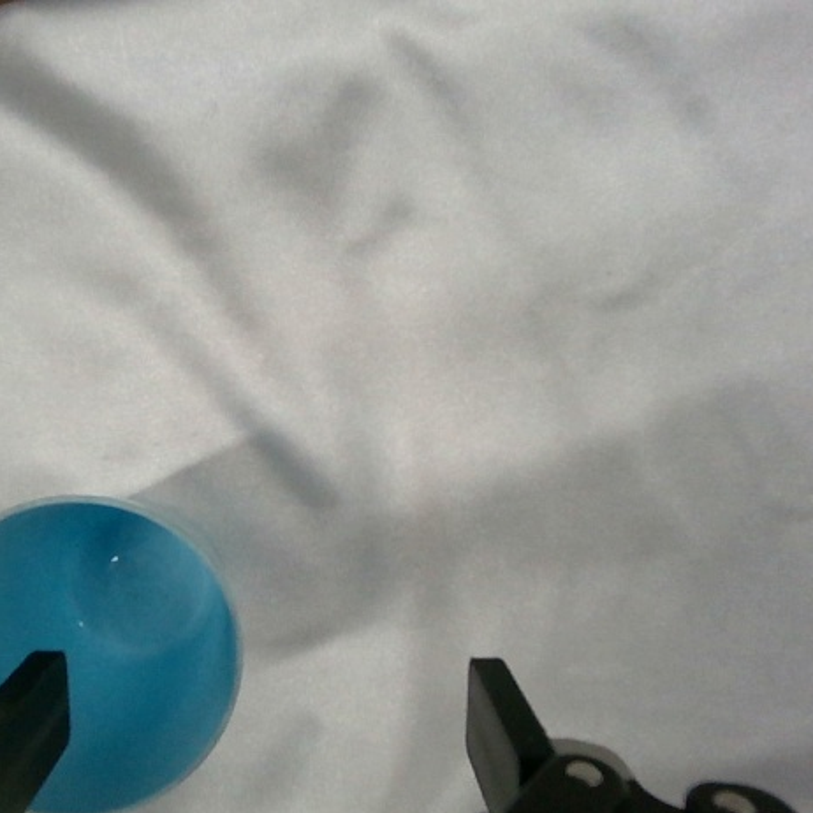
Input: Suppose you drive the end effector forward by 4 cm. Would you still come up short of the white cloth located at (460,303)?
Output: yes
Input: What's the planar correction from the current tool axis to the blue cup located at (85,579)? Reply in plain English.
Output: Just 6.9 cm left and 0.4 cm up.
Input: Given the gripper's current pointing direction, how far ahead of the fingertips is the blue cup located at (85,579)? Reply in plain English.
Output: Roughly 7.3 cm ahead of the tips.
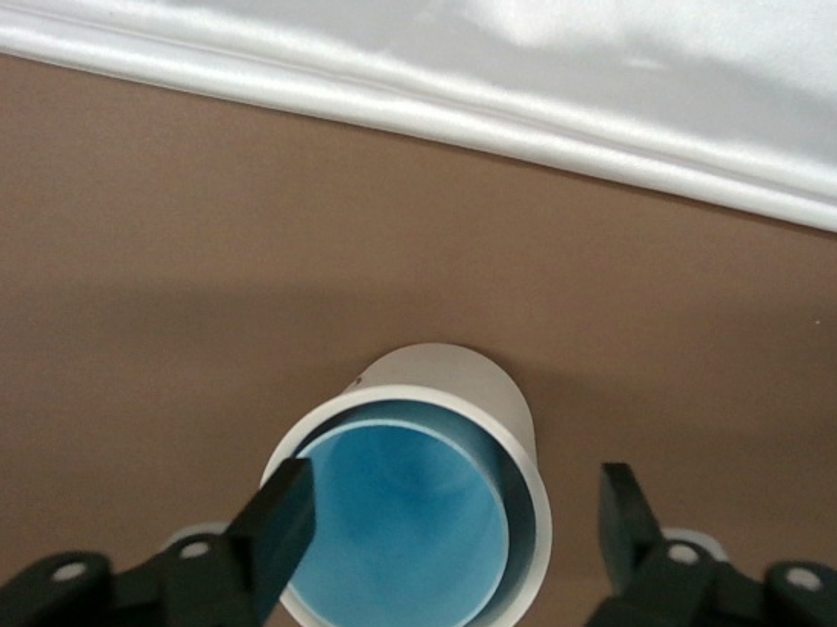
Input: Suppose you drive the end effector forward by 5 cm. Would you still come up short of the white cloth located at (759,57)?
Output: yes
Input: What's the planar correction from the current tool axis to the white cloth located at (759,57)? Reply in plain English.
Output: Just 11.8 cm right and 14.4 cm up.
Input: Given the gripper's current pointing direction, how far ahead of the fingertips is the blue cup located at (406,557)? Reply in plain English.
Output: Roughly 4.5 cm ahead of the tips.
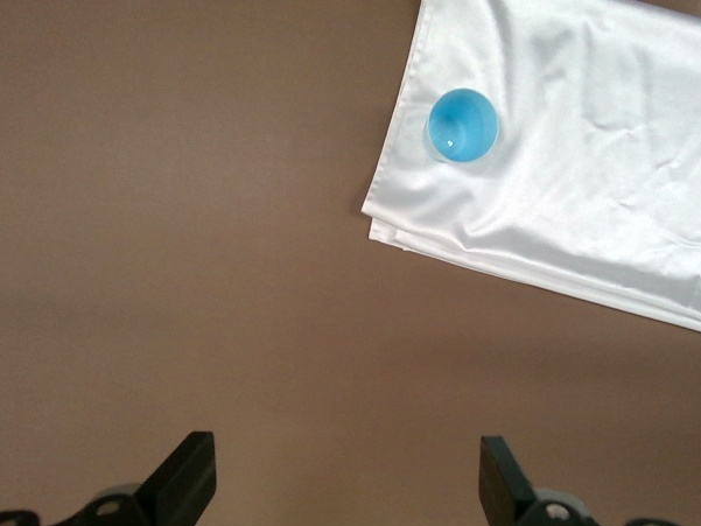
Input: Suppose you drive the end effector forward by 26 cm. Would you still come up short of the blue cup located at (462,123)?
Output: yes
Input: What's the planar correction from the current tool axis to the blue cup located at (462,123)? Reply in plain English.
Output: Just 10.5 cm right and 21.1 cm up.
